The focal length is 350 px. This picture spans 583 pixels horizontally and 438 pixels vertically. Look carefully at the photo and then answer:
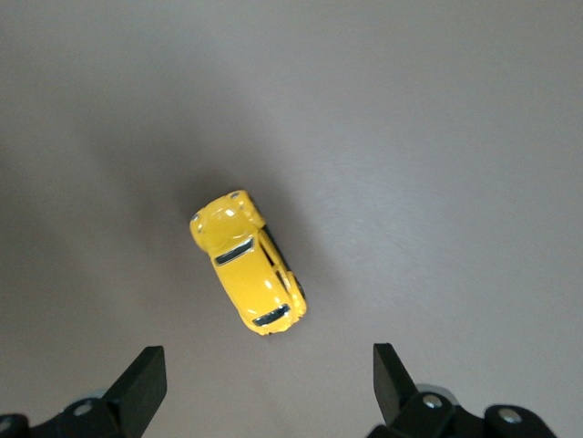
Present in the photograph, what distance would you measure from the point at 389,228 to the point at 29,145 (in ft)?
0.856

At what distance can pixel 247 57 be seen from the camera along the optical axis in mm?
241

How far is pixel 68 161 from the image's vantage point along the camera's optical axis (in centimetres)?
24.7

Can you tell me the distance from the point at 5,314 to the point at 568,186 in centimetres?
42.0

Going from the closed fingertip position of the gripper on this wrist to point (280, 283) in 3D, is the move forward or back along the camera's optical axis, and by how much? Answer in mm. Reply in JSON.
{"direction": "forward", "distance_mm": 57}

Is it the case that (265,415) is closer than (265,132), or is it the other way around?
(265,132)

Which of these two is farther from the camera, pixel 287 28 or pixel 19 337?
pixel 19 337

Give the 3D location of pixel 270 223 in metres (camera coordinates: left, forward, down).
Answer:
(0.017, 0.253, 0.002)

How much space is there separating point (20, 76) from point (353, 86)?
229 mm

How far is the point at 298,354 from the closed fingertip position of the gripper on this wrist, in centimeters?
10.8

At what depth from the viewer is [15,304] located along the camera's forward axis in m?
0.257

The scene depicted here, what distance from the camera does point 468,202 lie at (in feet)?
0.827

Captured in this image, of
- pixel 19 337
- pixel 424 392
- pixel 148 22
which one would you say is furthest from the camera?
pixel 19 337

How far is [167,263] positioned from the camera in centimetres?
25.5

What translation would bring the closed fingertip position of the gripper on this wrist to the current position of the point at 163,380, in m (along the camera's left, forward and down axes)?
(0.044, -0.017, 0.007)

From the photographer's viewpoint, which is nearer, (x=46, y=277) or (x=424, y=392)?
(x=424, y=392)

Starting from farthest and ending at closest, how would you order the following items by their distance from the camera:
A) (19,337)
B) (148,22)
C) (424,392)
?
(19,337) > (148,22) > (424,392)

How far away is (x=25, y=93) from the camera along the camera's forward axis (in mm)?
241

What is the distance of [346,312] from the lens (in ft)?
0.854

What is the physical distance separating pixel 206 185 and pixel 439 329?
20.1cm

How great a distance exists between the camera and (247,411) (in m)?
0.268

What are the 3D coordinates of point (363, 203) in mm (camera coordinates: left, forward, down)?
(-49, 252, -12)

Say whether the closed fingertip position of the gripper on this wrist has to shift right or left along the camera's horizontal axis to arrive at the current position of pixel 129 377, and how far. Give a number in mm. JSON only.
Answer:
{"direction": "left", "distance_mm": 46}

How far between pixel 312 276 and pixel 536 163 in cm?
17.9

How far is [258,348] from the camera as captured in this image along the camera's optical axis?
0.263 m

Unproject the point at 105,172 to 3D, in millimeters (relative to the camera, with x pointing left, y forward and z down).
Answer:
(133, 248, -34)

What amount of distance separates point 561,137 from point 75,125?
34.3 centimetres
